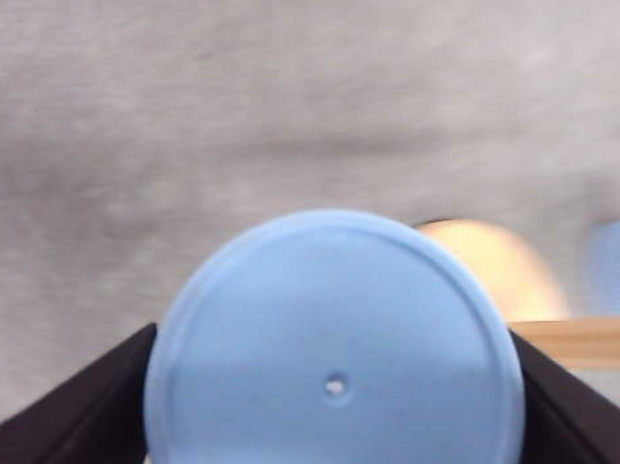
The real-world distance between the surface at x=393, y=430 and the surface at x=375, y=350 is approximately 1.2 cm.
From the viewpoint of this photo, the surface at x=375, y=350 is 9.3 cm away.
The surface at x=489, y=20 has a depth from the camera of 43.0 cm.
The camera is separated from the surface at x=393, y=430 by 9.0 cm.
